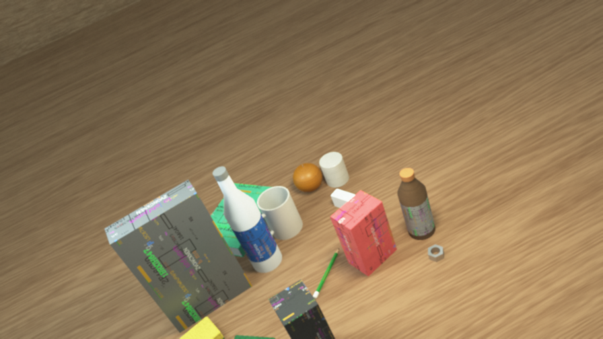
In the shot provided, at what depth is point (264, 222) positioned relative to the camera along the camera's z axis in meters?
1.286

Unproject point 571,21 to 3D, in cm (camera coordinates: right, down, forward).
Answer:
(84.2, -46.4, 173.7)

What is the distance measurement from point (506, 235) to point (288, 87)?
1019 mm

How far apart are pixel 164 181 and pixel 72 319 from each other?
0.511 m

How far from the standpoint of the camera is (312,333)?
1.005 m

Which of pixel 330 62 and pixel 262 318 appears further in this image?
pixel 330 62

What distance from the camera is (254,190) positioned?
1540 mm

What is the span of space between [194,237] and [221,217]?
317 millimetres

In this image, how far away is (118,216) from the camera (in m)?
1.714

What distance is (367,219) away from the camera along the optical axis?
45.85 inches

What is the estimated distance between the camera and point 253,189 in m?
1.546

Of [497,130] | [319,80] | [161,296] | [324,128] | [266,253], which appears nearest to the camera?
[161,296]

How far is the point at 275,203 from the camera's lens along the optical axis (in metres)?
1.434

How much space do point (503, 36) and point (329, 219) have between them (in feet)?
2.916

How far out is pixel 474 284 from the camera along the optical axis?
1.137 m

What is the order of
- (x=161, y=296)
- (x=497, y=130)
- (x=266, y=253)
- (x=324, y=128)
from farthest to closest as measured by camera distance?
(x=324, y=128) → (x=497, y=130) → (x=266, y=253) → (x=161, y=296)

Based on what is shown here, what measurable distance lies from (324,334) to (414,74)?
102.8 centimetres

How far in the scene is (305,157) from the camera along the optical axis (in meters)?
1.640

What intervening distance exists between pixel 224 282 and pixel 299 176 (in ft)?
1.165

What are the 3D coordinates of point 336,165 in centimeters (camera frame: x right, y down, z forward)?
(9.2, -1.1, 145.0)

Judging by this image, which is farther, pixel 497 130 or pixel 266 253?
pixel 497 130

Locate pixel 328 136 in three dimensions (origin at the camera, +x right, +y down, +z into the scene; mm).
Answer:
(83, -101, 1683)

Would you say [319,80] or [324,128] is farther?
[319,80]
